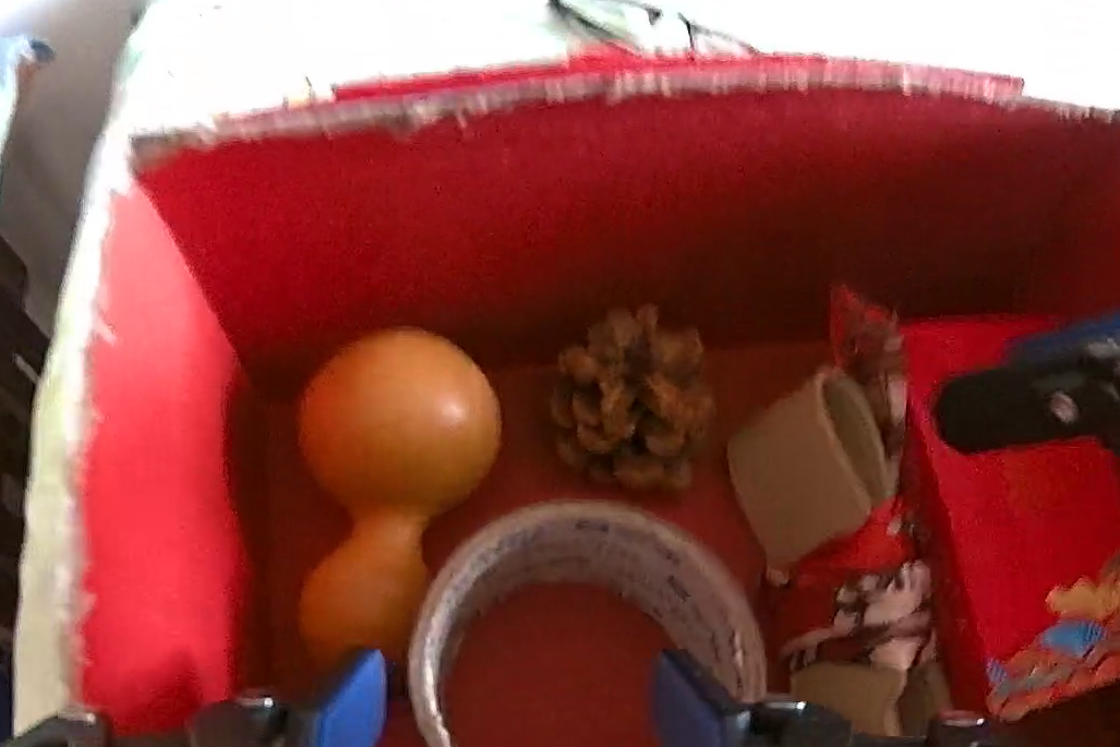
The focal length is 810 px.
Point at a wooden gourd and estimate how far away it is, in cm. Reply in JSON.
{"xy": [402, 418], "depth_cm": 20.6}
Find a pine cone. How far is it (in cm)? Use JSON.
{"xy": [633, 404], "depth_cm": 22.5}
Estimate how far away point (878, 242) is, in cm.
21.4
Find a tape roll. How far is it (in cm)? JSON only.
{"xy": [554, 541], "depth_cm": 20.2}
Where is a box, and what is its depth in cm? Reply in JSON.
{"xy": [493, 212], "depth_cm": 18.5}
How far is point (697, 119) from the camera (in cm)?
16.6
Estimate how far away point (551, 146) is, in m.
0.168
